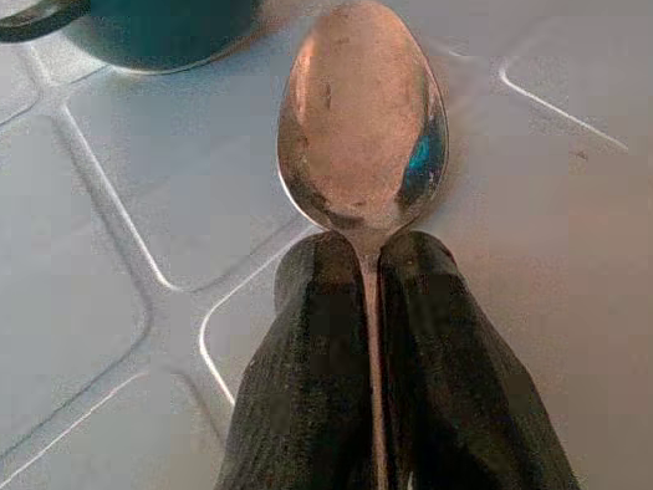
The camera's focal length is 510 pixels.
Query: Estimate the camera's range to the shiny metal spoon at (361, 124). Reply in plain English.
Result: That's 12.0 cm.
Query: which one is more distant the spot at pixel (443, 144) or the spot at pixel (166, 65)
Reply in plain English.
Result: The spot at pixel (166, 65) is the more distant one.
Query: From this vantage point, how far off is the spot at pixel (37, 289)? Reply in plain English.
Result: 12.3 cm from the camera.
Query: Of the two, the spot at pixel (363, 93) and the spot at pixel (64, 149), which one is farther back? Reply in plain English.
Result: The more distant is the spot at pixel (64, 149).
Query: From the camera, how far is the spot at pixel (134, 357)? Reply in plain English.
Result: The depth is 11.0 cm.
